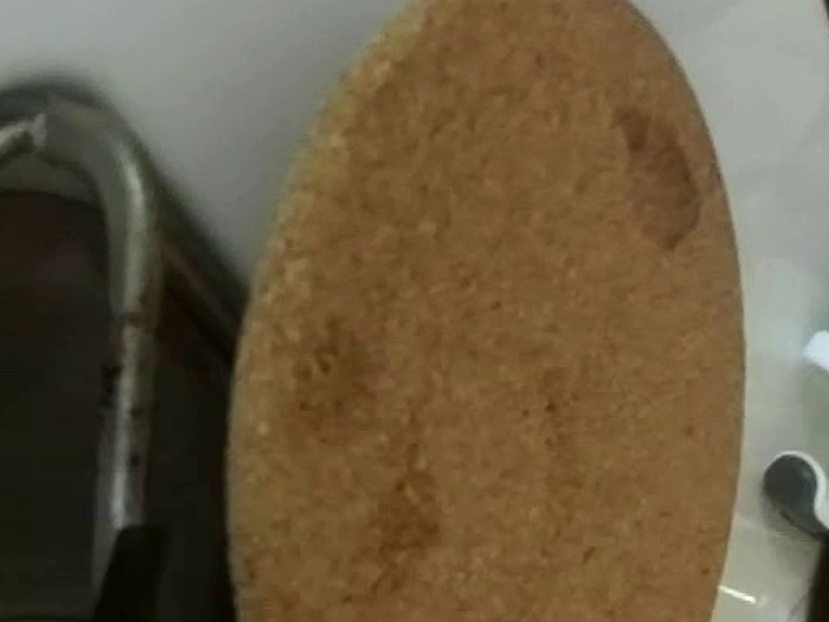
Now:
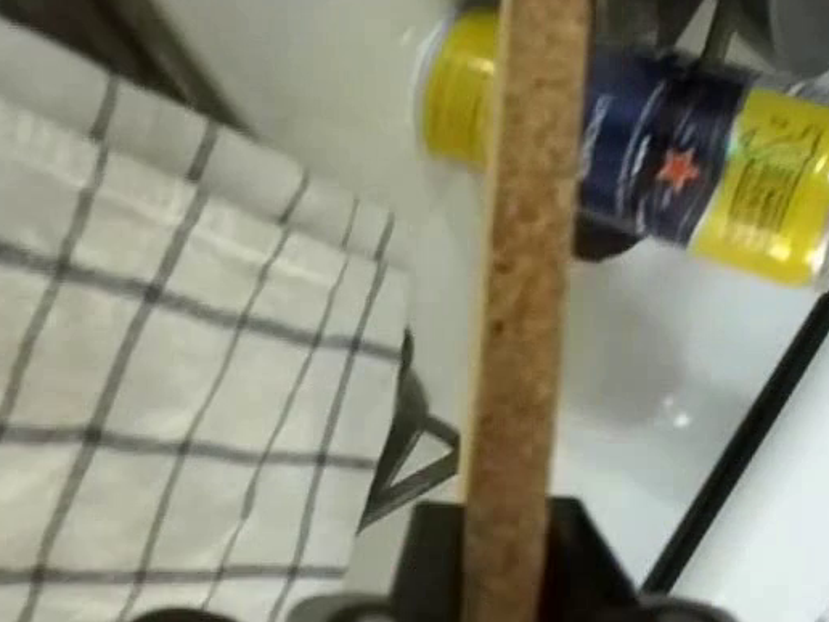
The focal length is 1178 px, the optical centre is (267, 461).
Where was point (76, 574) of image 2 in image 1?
out of view
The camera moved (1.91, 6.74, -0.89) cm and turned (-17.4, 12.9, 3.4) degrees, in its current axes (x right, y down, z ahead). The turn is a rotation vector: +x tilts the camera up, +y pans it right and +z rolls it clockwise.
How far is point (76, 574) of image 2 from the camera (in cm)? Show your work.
In image 1: out of view, so can't triangulate
Depth by eye ≈ 29.9 cm
